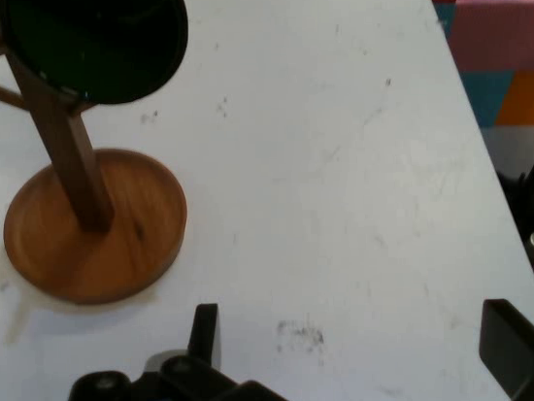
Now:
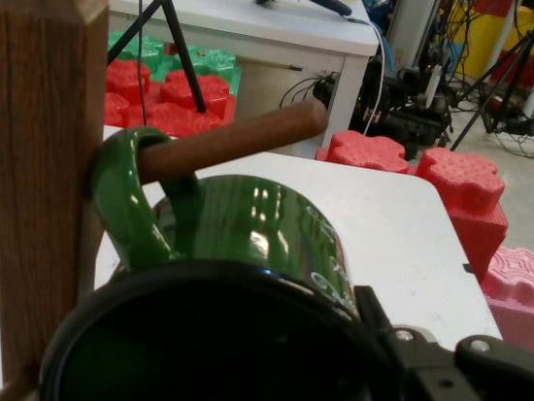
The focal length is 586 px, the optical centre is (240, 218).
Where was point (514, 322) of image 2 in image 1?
[499, 18]
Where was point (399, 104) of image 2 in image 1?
out of view
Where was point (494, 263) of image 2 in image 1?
out of view
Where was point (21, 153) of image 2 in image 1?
out of view
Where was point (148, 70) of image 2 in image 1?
out of view
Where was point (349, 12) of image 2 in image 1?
out of view
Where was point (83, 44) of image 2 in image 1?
out of view
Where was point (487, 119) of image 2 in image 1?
out of view
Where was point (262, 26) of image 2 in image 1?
out of view
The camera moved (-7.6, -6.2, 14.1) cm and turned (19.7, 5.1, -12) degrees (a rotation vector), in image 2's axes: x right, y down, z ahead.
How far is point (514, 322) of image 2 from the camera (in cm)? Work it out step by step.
In image 1: (499, 18)
Lens distortion: small
With the camera's turn undone = (499, 18) rotated by (-19.7, -5.1, 12) degrees = (443, 277)
Shift in x = 443 − 514 = -71 px
Pixels from centre = 443 − 240 = 203 px
Depth = (focal length × move right − pixels from centre × move ahead) ÷ shift = (586 × (-7.6) − 203 × 14.1) ÷ (-71) = (-4453.6 − 2862.3) ÷ (-71) = -7315.9 ÷ (-71) = 103.0 cm
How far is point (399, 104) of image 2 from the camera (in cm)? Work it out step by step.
In image 1: out of view, so can't triangulate
Depth ≈ 210.7 cm
